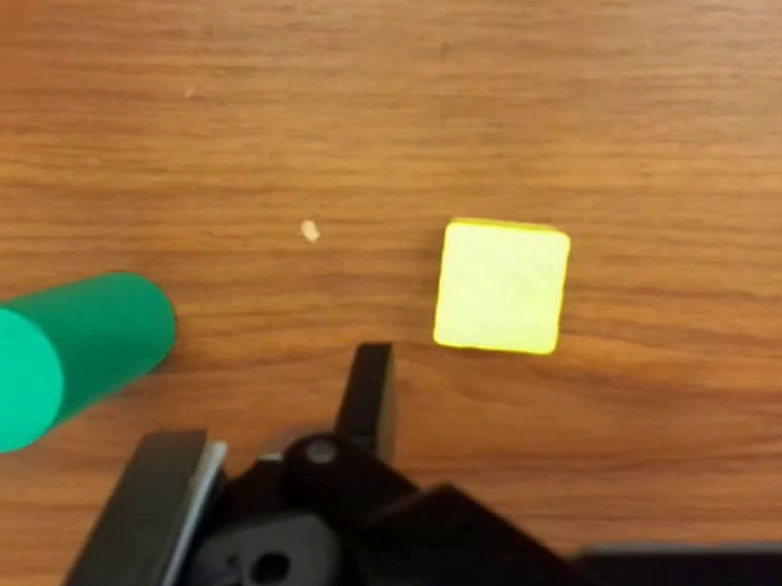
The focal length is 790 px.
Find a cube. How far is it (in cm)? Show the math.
Location: (501, 288)
Opposite edges: (438, 280), (563, 292)
Apparent size = √((563 - 438)² + (292 - 280)²) = 126 px
Real size ≈ 3.2 cm
Distance from the camera = focal length × real size / apparent size = 790 × 3.2 / 126 = 20.1 cm
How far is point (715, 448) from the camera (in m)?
0.243
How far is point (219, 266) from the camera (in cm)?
23.4
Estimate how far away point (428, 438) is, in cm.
24.3
